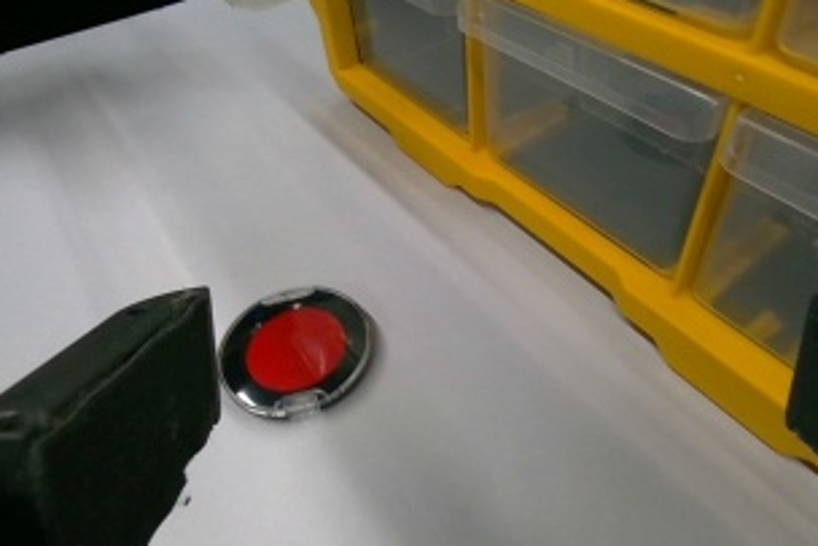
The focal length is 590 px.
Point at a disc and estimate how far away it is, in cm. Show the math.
Position in the image: (294, 351)
Opposite edges: (242, 406), (348, 299)
Apparent size = √((348 - 242)² + (406 - 299)²) = 151 px
True size ≈ 5.9 cm
Distance = focal length × true size / apparent size = 590 × 5.9 / 151 = 23.1 cm
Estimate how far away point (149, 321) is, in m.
0.08
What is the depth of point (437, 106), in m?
0.31
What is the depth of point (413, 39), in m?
0.30
